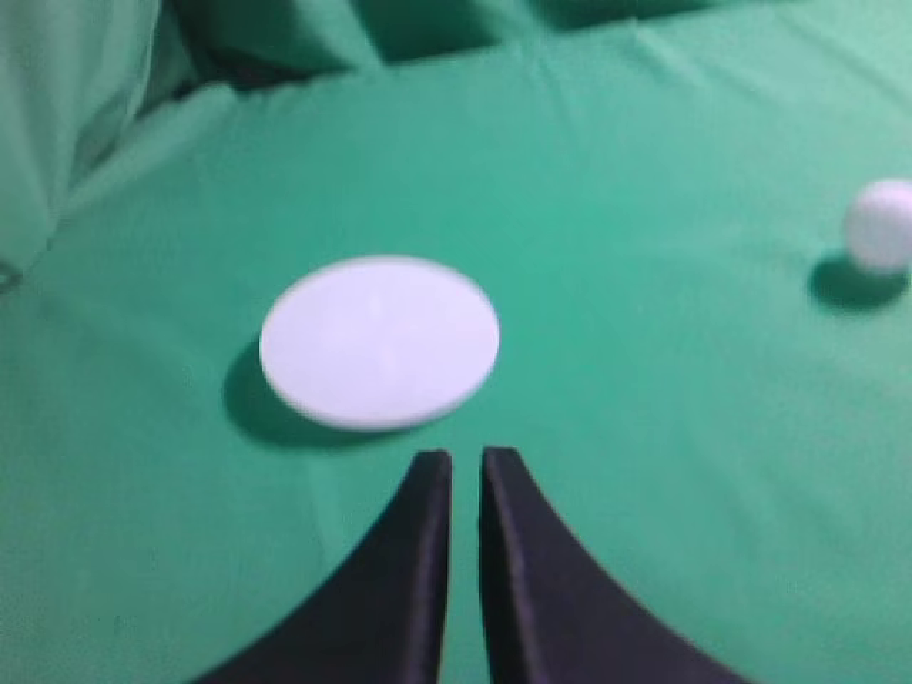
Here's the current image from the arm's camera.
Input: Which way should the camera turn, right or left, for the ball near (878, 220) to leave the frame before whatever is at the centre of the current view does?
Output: left
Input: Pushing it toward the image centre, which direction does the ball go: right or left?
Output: left
